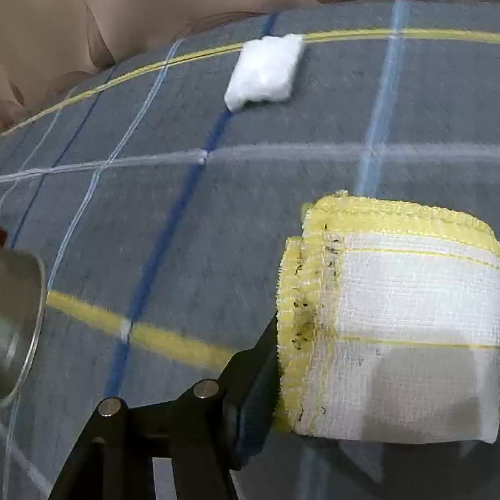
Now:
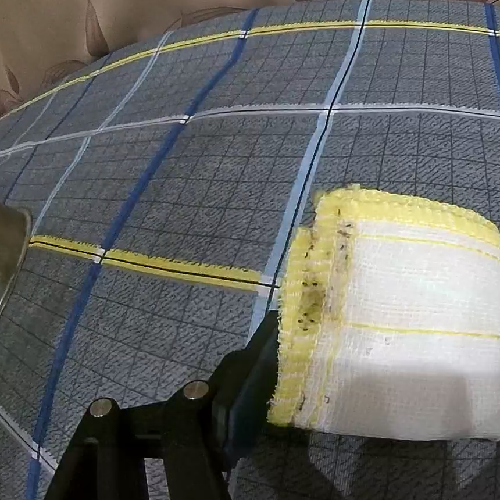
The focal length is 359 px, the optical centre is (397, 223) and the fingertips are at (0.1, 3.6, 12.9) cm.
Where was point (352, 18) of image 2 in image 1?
[386, 26]
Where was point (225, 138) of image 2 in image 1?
[254, 188]
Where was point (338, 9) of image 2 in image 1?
[368, 14]
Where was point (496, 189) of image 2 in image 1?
out of view
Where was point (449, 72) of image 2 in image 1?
out of view
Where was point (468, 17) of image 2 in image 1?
out of view
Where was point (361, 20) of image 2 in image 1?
[397, 28]
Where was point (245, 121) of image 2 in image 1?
[275, 165]
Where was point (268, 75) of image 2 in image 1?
[296, 100]
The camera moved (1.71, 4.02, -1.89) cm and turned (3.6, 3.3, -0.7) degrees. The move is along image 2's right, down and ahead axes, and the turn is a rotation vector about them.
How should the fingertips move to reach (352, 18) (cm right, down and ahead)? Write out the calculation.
In image 1: (386, 26)
Lens distortion: too large to triangulate
Depth ≈ 25.5 cm
Right of the camera ≈ -3.6 cm
Down from the camera ≈ -16.5 cm
From the fingertips = (right, down, depth) − fingertips = (-3.6, -16.5, 25.5) − (0.1, 3.6, 12.9) = (-3.7, -20.1, 12.6) cm
Would closing now pinch that exact spot? no
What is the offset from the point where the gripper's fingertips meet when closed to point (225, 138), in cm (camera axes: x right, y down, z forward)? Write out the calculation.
In image 1: (254, 188)
Lens distortion: too large to triangulate
Depth ≈ 18.6 cm
Right of the camera ≈ -9.9 cm
Down from the camera ≈ -4.9 cm
From the fingertips = (right, down, depth) − fingertips = (-9.9, -4.9, 18.6) − (0.1, 3.6, 12.9) = (-10.0, -8.5, 5.7) cm
Would closing now pinch that exact spot? no
